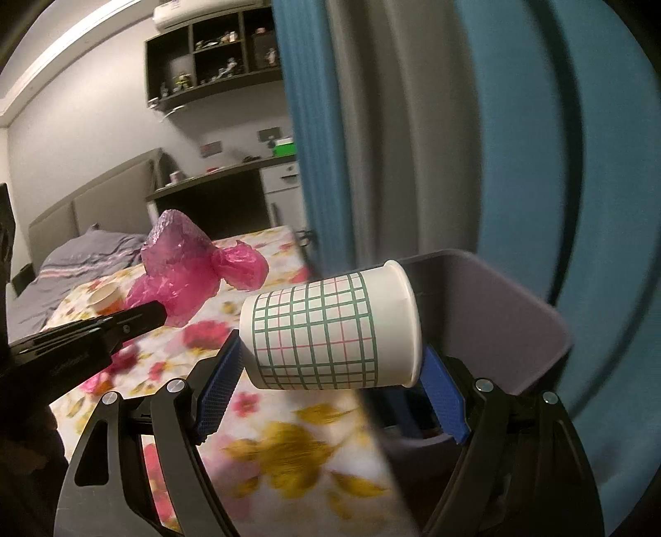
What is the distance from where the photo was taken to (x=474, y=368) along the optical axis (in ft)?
1.122

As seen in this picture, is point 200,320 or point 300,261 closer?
point 200,320

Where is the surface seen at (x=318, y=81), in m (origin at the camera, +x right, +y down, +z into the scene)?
(-0.031, -0.532, 0.576)

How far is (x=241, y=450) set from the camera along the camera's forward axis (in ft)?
0.562

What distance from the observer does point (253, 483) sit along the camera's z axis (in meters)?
0.143

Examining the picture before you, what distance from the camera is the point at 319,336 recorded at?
0.339ft

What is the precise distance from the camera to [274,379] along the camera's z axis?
0.108m

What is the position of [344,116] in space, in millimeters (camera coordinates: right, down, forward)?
(32, -321, 466)

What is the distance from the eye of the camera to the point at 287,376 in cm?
10.6

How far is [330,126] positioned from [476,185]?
0.347m

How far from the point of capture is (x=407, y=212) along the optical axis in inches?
17.29

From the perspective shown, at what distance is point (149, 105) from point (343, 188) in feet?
5.314

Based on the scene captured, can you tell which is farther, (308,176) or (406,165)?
(308,176)

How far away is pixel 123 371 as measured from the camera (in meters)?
0.252

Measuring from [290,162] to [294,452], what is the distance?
1379mm

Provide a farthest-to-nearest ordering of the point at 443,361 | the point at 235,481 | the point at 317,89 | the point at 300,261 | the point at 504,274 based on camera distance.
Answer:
the point at 317,89, the point at 300,261, the point at 504,274, the point at 235,481, the point at 443,361

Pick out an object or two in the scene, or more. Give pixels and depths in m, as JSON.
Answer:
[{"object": "grey-purple bin", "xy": [495, 305], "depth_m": 0.286}, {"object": "green grid", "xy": [331, 326], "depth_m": 0.104}]

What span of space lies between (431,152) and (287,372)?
35.0 centimetres
